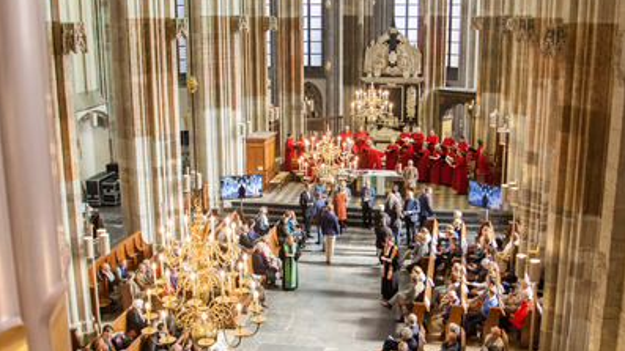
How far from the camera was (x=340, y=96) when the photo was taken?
37001 mm

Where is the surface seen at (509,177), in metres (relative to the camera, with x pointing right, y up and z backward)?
(5.84, -0.05, -22.43)

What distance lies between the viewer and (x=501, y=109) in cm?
2647

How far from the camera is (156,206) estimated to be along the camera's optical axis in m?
19.4

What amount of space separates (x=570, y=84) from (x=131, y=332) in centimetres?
881

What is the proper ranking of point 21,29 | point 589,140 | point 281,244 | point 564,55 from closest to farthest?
point 21,29 → point 589,140 → point 564,55 → point 281,244

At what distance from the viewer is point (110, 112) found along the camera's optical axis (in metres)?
29.9

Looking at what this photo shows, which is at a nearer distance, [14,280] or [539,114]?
[14,280]

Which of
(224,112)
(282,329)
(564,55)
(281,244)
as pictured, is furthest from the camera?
(224,112)

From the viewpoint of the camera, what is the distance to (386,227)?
19073mm

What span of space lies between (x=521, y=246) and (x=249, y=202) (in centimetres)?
947

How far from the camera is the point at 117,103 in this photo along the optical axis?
1858 centimetres

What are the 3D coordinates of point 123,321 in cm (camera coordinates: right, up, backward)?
(-353, -274, -1410)

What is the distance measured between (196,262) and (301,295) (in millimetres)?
7166

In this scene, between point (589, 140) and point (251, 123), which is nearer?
point (589, 140)

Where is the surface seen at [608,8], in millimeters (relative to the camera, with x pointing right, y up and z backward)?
(4286, 2415, -10988)

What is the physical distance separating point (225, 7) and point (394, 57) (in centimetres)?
1157

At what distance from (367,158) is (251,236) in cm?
969

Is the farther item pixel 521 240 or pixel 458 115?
pixel 458 115

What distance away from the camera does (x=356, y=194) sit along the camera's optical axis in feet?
84.0

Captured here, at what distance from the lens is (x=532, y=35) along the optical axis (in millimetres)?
18284

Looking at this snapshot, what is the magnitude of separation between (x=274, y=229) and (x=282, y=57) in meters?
14.0

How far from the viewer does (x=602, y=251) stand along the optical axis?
632cm
